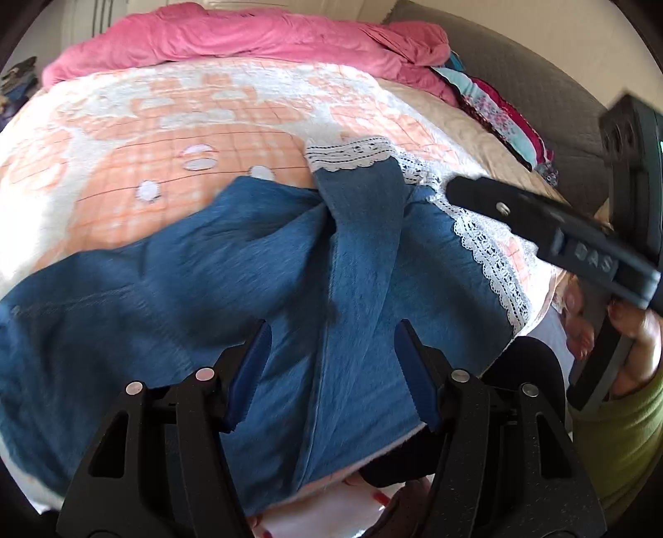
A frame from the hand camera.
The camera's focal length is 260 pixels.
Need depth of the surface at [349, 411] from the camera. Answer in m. It's roughly 0.138 meters from the lens.
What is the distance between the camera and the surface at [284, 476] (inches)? I'd say 4.1 inches.
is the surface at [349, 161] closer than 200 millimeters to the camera no
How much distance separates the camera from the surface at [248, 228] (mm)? 175 millimeters from the camera.
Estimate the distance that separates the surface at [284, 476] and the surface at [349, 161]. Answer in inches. 11.1 inches or so.
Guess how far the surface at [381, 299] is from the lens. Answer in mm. I'd say 169 millimeters.
